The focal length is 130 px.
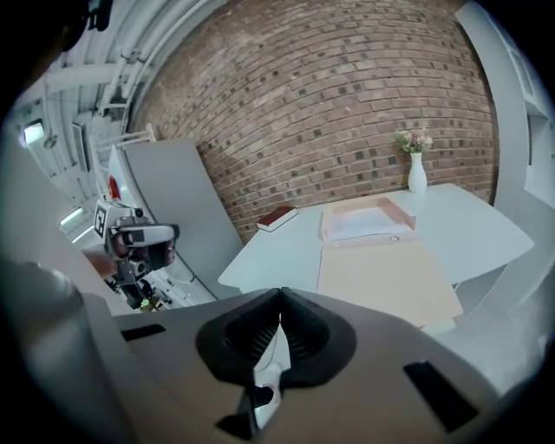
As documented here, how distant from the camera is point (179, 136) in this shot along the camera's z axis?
0.910m

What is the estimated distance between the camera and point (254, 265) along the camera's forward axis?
0.543m

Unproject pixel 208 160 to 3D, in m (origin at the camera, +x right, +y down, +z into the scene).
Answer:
(-0.603, -0.527, 0.960)

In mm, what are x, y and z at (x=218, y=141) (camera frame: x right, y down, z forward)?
(-468, -623, 851)

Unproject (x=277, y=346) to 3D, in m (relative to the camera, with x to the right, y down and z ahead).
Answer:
(-0.007, 0.326, 0.274)

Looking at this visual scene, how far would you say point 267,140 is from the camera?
75.8 cm

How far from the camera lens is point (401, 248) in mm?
323

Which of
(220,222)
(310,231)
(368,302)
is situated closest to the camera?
(368,302)

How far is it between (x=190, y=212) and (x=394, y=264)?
1058mm

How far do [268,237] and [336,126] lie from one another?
737mm

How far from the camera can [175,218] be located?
2.230ft

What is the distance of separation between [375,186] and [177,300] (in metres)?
2.082

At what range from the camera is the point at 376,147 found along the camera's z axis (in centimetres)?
58.7

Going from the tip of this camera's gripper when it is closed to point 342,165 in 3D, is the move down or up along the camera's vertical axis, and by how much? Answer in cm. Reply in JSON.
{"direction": "up", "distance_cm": 40.2}

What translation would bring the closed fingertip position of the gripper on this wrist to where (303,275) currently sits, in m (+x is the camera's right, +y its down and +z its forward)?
(0.080, 0.116, 0.303)

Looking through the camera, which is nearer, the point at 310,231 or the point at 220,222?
the point at 310,231

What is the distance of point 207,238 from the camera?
2.853 ft

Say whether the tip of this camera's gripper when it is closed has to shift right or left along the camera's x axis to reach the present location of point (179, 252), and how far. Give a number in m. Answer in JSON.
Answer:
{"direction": "left", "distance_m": 0.598}

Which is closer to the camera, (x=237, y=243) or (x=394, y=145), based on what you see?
(x=394, y=145)

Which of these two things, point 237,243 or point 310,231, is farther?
point 237,243

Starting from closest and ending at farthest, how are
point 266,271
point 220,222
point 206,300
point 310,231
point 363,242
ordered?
1. point 363,242
2. point 266,271
3. point 310,231
4. point 206,300
5. point 220,222

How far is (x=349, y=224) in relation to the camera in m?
0.543

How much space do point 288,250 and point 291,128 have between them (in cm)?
69.3

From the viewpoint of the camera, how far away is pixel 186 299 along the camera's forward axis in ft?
3.490

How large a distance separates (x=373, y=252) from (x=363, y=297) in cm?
16.3

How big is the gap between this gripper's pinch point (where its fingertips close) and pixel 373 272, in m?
0.338

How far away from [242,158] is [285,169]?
333mm
